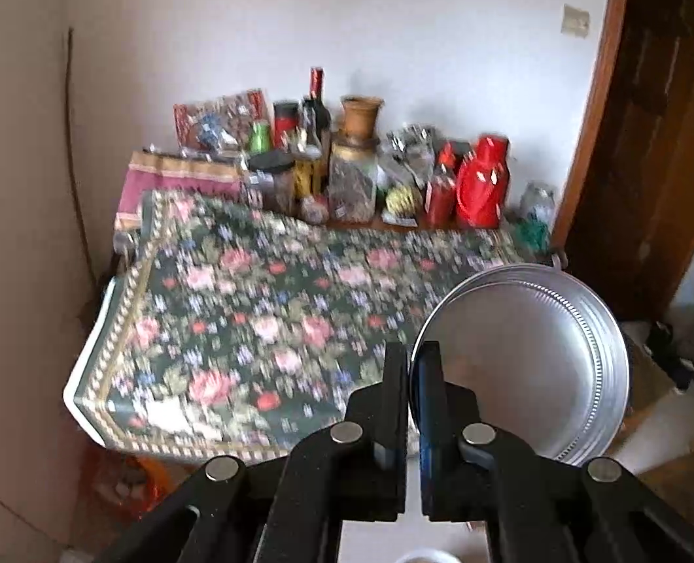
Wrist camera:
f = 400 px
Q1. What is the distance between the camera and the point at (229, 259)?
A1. From where the picture was taken, the point at (229, 259) is about 68.4 cm away.

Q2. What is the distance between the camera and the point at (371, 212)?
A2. From where the picture was taken, the point at (371, 212) is about 81.8 cm away.

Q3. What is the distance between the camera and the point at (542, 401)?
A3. From where the picture was taken, the point at (542, 401) is about 12.9 cm away.

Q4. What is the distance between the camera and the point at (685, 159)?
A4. From where the picture was taken, the point at (685, 159) is about 123.1 cm away.

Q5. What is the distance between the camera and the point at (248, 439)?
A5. From where the picture was taken, the point at (248, 439) is about 45.9 cm away.

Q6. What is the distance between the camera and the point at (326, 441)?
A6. From where the picture was taken, the point at (326, 441) is about 8.0 cm away.

